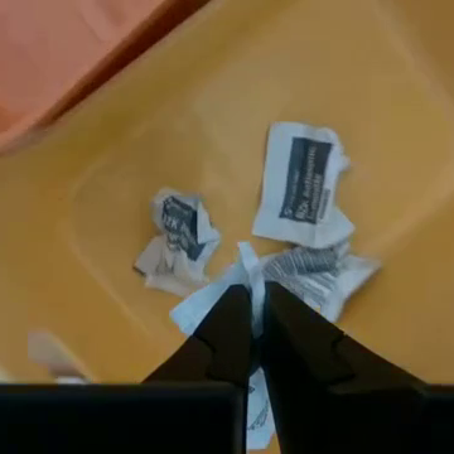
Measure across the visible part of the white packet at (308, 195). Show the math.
Physical span ≈ 5.1 cm
Edge pixels: (300, 244), (320, 128)
Span in pixels = √((320 - 300)² + (244 - 128)²) = 118 px
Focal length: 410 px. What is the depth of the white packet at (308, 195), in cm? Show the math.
Depth = focal length · physical span / span in pixels = 410 · 5.1 / 118 = 17.7 cm
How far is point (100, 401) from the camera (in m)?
0.034
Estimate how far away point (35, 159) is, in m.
0.142
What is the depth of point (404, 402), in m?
0.037
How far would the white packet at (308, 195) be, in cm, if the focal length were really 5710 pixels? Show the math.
Depth = focal length · physical span / span in pixels = 5710 · 5.1 / 118 = 246.8 cm
